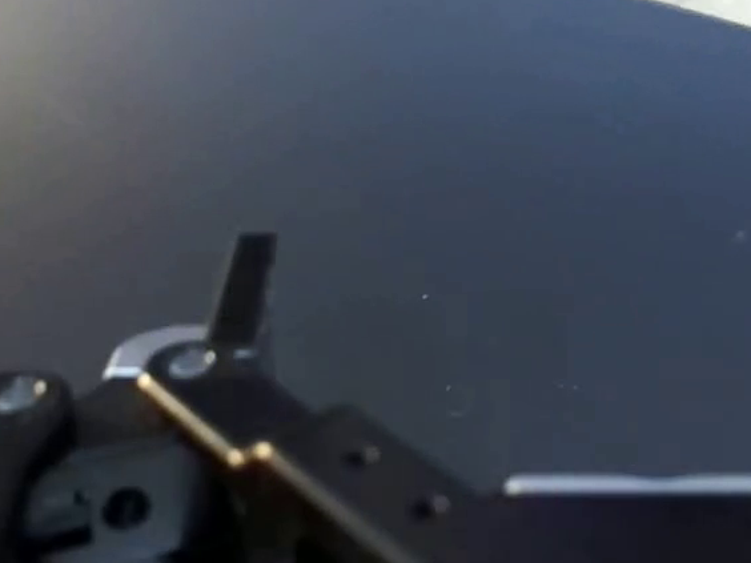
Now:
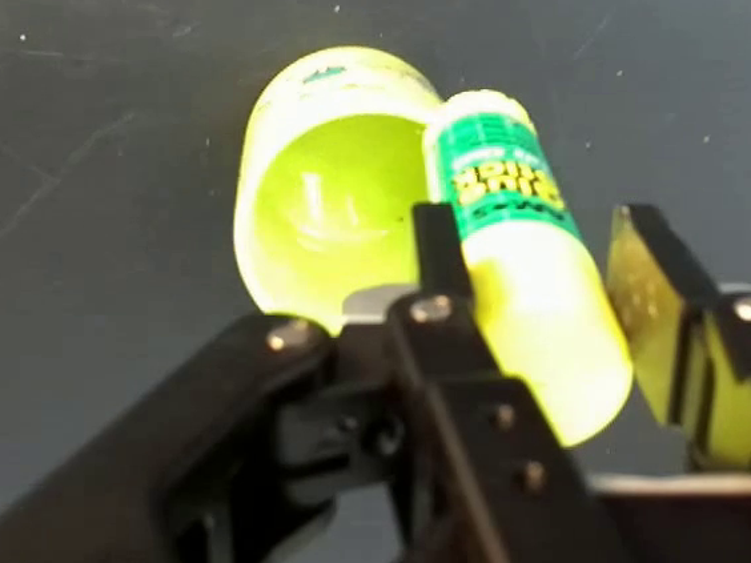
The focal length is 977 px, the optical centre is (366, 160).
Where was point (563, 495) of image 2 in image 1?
on the gripper
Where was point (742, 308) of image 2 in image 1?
on the gripper
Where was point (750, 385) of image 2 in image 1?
on the gripper
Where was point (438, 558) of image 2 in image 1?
on the gripper
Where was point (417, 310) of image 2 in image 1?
on the gripper
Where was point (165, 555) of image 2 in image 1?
on the gripper
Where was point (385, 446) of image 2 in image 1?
on the gripper
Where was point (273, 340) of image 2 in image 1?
on the gripper
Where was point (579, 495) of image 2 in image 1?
on the gripper
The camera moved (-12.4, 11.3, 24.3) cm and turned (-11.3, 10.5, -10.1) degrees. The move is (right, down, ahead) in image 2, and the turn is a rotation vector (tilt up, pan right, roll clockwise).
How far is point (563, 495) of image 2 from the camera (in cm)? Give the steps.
Same point in image 1: it moves with the camera, so can't triangulate
Depth by eye ~ 8.6 cm
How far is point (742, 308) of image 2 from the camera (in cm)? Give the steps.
Same point in image 1: it moves with the camera, so can't triangulate
Depth by eye ~ 12.8 cm
